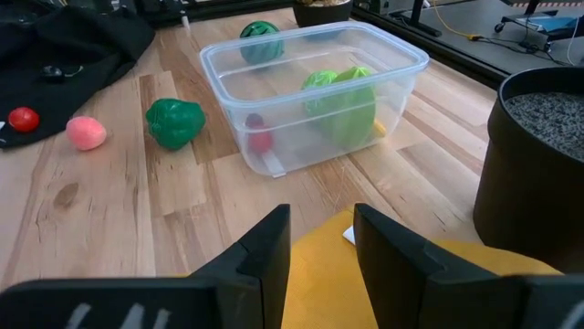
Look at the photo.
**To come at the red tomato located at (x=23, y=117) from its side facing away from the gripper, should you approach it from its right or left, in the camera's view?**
left

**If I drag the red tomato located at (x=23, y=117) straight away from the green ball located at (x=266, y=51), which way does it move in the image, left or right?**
left

